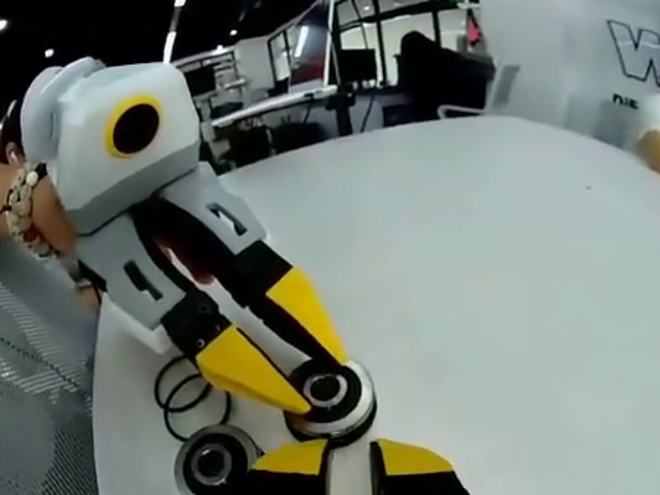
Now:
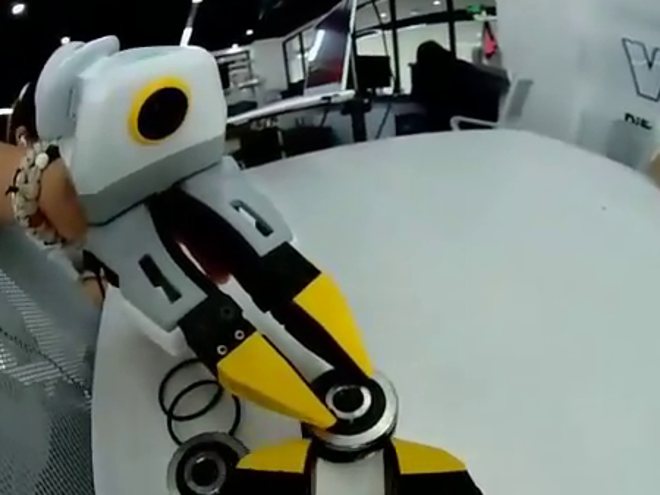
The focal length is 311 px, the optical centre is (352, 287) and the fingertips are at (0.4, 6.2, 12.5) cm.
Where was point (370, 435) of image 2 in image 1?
[346, 422]
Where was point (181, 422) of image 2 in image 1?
[176, 413]
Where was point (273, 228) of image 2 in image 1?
[247, 227]
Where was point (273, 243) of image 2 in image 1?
[247, 241]
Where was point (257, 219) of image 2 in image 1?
[233, 220]
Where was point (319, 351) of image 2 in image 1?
[295, 343]
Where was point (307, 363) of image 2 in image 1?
[285, 355]
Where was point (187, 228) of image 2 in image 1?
[169, 233]
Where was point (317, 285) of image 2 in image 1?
[288, 279]
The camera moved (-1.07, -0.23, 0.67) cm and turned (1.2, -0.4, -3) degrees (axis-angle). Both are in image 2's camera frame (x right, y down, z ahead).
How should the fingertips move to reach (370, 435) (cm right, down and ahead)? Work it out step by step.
In image 1: (346, 422)
Lens distortion: small
Corrected for the turn = (346, 422) rotated by (-1.2, 0.4, 3) degrees = (341, 429)
Shift in x = 341 - 370 = -29 px
Pixels from centre = 341 - 352 = -11 px
Depth = (focal length · move right - pixels from centre · move ahead) / shift = (311 · (-1.07) - (-11) · 0.67) / (-29) = (-332.77 - (-7.37)) / (-29) = -325.4 / (-29) = 11.2 cm
Right of the camera ≈ 0.7 cm
Down from the camera ≈ 5.8 cm
Offset = (right, down, depth) - fingertips = (0.7, 5.8, 11.2) - (0.4, 6.2, 12.5) = (0.3, -0.4, -1.3) cm
Would the fingertips close on that exact spot? yes
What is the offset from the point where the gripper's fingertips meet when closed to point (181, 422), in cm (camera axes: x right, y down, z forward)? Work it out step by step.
In image 1: (176, 413)
Lens distortion: too large to triangulate
Depth ≈ 13.6 cm
Right of the camera ≈ -9.1 cm
Down from the camera ≈ 7.2 cm
Offset = (right, down, depth) - fingertips = (-9.1, 7.2, 13.6) - (0.4, 6.2, 12.5) = (-9.5, 1.0, 1.1) cm
Would the fingertips close on that exact spot? no
